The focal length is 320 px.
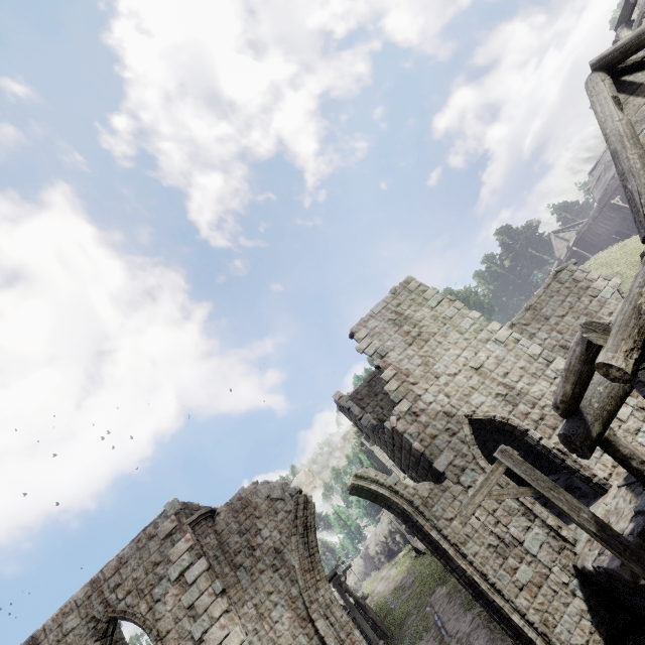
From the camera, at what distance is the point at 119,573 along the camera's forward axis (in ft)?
33.4

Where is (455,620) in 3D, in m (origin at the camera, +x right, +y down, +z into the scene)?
(6.08, 13.66, 14.79)

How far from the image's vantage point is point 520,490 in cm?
580

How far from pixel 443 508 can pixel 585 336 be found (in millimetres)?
7555

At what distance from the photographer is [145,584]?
9891 mm

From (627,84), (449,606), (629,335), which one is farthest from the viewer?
(449,606)

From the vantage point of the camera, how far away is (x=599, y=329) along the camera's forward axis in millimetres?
4688

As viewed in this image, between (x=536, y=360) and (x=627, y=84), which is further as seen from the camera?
(x=536, y=360)

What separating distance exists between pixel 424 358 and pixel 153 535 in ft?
37.1

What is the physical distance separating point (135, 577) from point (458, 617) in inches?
552

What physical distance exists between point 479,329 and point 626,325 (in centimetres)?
870

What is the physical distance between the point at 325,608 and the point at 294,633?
1033 millimetres

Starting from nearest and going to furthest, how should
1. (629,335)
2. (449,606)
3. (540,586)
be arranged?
(629,335) → (540,586) → (449,606)

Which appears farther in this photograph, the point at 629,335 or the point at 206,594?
the point at 206,594

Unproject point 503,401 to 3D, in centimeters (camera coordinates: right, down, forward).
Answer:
(630, 276, 1123)

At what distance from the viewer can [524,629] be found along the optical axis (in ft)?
26.2

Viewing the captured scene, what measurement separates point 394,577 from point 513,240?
58544 mm

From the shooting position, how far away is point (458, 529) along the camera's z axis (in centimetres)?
950

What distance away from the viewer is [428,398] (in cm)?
1180

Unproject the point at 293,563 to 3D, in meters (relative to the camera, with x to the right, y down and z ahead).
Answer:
(-0.87, 7.32, 9.78)

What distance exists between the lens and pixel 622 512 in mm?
8086

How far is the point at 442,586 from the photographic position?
62.7 feet

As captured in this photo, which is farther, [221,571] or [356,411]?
[356,411]
